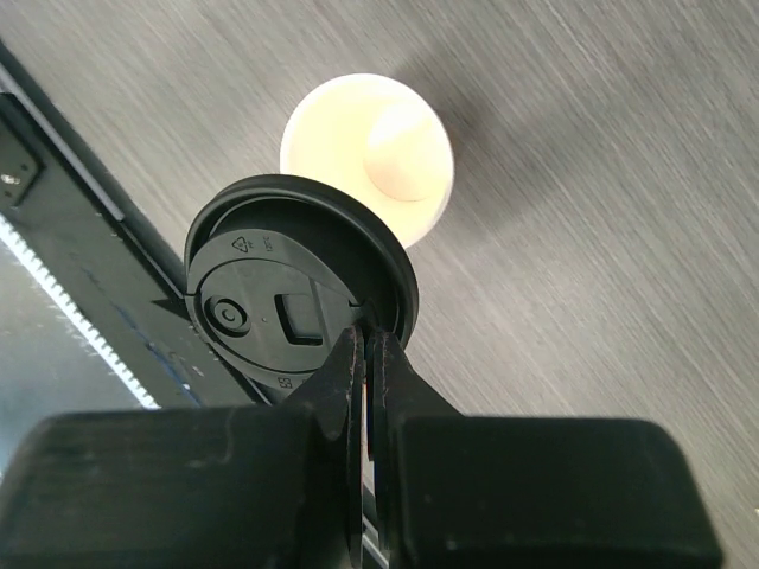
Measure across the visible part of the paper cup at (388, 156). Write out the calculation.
True span ≈ 8.4 cm
Opposite edges: (300, 103), (450, 194)
Span in the image = √((450 − 300)² + (194 − 103)²) = 175 px
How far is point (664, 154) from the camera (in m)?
0.263
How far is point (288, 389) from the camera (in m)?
0.176
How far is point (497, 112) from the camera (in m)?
0.283
